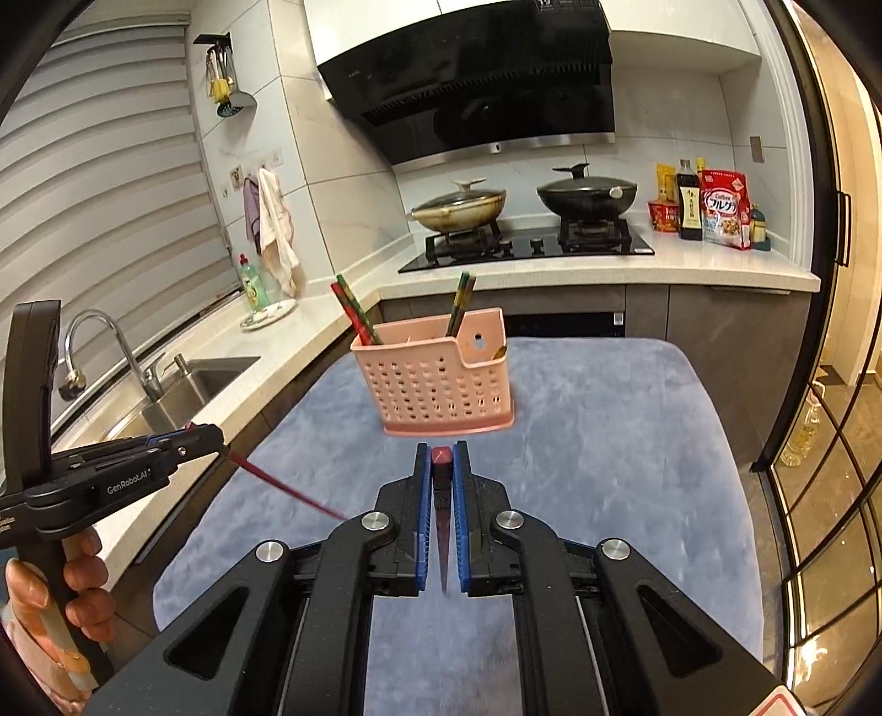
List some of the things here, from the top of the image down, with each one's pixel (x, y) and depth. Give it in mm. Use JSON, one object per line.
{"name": "dark soy sauce bottle", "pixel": [688, 182], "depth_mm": 732}
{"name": "black wok with lid", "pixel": [583, 197], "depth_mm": 800}
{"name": "black gas stove", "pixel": [488, 243], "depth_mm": 1074}
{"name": "white towel", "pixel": [278, 255], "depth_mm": 974}
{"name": "green dish soap bottle", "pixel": [255, 292], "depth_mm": 1074}
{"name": "pink plastic utensil holder", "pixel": [421, 381], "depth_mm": 419}
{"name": "stainless steel sink", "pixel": [184, 397], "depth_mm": 784}

